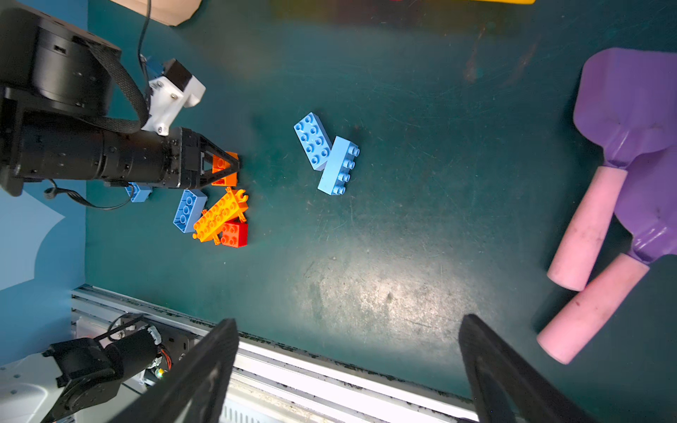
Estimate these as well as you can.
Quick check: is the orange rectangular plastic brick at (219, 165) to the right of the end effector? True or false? false
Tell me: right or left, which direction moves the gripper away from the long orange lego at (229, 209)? right
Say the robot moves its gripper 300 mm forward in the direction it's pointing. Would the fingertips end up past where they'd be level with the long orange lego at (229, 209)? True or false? true
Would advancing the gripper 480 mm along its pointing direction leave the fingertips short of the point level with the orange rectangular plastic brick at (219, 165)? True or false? false
